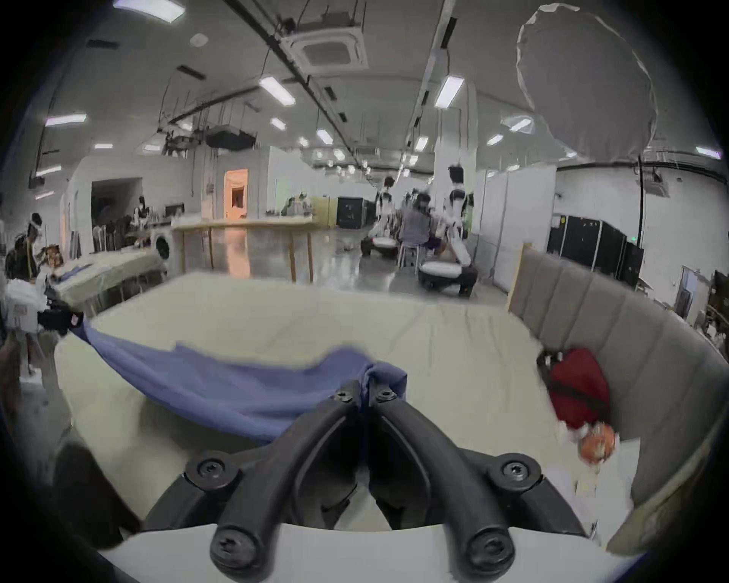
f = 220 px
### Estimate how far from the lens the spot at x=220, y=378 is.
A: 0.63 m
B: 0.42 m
B: 0.42 m

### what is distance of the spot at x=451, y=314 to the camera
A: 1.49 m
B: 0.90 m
B: 0.90 m

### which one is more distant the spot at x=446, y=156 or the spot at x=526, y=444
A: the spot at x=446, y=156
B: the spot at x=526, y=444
A: the spot at x=446, y=156

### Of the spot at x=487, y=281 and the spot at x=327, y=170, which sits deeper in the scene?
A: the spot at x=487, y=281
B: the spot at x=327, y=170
B: the spot at x=327, y=170

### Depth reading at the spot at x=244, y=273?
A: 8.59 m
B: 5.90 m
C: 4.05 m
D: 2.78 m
D: 2.78 m

